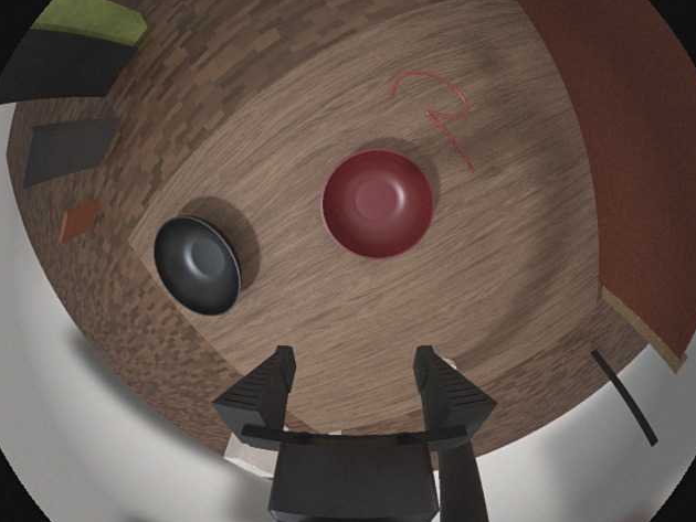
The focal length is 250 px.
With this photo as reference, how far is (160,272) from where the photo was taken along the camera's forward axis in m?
0.357

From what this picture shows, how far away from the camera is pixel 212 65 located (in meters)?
0.890

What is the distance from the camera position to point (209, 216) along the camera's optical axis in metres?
0.362

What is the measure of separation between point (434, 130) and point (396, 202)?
4.68 inches

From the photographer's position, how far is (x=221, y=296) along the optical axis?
1.323ft

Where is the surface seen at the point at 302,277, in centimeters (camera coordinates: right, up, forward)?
(-7.6, -2.7, 40.1)

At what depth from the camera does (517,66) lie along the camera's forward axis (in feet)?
0.758

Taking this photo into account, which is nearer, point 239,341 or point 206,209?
point 206,209

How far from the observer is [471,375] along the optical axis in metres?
0.499

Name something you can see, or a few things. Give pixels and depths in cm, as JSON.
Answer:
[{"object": "bowl", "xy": [377, 203], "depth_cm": 34.0}]

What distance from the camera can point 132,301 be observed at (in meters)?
1.615

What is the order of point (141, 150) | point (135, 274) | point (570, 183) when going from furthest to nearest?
point (135, 274) → point (141, 150) → point (570, 183)

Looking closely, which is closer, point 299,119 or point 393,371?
point 299,119

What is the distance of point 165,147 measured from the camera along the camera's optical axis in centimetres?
108.1

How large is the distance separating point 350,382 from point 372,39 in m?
0.641

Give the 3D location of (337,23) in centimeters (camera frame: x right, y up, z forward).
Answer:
(-5.5, 115.7, 80.6)

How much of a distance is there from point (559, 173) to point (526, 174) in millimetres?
81

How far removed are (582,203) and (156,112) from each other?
191.8cm
